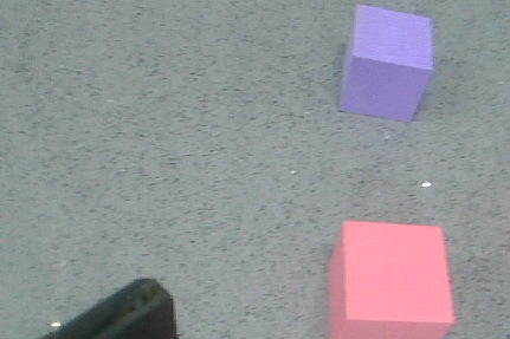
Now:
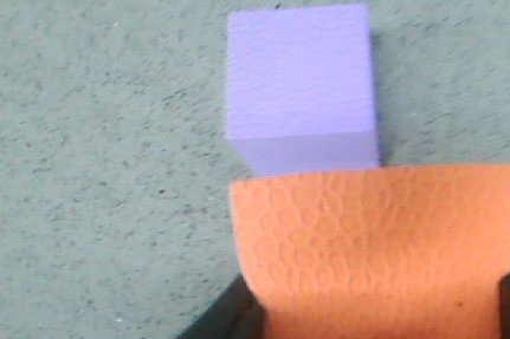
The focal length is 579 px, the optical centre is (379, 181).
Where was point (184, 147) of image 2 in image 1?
[289, 82]
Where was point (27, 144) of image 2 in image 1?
[186, 58]
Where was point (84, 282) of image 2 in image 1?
[219, 136]
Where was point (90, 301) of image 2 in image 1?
[222, 147]
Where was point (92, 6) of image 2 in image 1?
[235, 0]
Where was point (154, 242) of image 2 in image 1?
[267, 125]
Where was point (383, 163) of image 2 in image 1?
[412, 115]
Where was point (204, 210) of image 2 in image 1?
[300, 116]
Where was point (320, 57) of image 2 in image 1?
[403, 33]
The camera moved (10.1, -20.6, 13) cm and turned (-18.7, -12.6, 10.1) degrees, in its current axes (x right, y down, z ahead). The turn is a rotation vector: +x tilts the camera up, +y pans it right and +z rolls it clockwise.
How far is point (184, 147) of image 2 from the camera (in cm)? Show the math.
Match in image 1: (289, 82)
Lens distortion: small
With the camera's turn undone = (289, 82) rotated by (18.7, 12.6, -10.1) degrees = (379, -120)
Shift in y = -120 − 147 = -267 px
Pixels from centre = -120 − 181 = -301 px
Depth = (focal length × move down − pixels from centre × move ahead) ÷ shift = (579 × (-20.6) − (-301) × 13) ÷ (-267) = (-11927.4 − (-3913)) ÷ (-267) = -8014.4 ÷ (-267) = 30.0 cm
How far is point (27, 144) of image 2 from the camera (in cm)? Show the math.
Match in image 1: (186, 58)
Lens distortion: small
With the camera's turn undone = (186, 58) rotated by (18.7, 12.6, -10.1) degrees = (269, -119)
Shift in y = -119 − 144 = -263 px
Pixels from centre = -119 − 181 = -300 px
Depth = (focal length × move down − pixels from centre × move ahead) ÷ shift = (579 × (-20.6) − (-300) × 13) ÷ (-263) = (-11927.4 − (-3900)) ÷ (-263) = -8027.4 ÷ (-263) = 30.5 cm
